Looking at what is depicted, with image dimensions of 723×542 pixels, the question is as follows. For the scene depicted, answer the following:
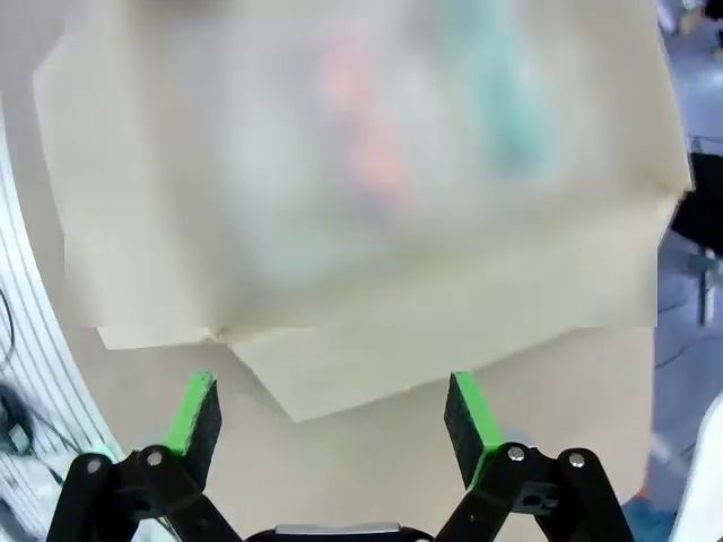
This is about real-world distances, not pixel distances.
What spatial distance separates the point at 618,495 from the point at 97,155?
2.261 feet

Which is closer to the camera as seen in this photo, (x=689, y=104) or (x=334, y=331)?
(x=334, y=331)

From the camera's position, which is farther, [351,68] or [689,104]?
[689,104]

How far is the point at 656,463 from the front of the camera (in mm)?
1561

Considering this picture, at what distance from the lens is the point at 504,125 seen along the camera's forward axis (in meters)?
0.309

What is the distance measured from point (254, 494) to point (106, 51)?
41.0cm

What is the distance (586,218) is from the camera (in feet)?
0.878

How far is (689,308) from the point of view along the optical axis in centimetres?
138.1

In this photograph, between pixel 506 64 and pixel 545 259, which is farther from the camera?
pixel 506 64

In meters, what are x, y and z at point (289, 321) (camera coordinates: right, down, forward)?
(-0.045, 0.026, 0.252)

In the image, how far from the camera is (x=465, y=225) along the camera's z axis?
326mm

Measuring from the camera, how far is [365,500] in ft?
1.266

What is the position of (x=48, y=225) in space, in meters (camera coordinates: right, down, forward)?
(-0.291, -0.050, 0.297)

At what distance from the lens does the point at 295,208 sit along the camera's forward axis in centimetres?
31.3

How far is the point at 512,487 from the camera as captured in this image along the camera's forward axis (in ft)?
0.266

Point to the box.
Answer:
(338, 304)

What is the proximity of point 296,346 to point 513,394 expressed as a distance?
0.237 metres

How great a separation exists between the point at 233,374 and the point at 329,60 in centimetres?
27.6
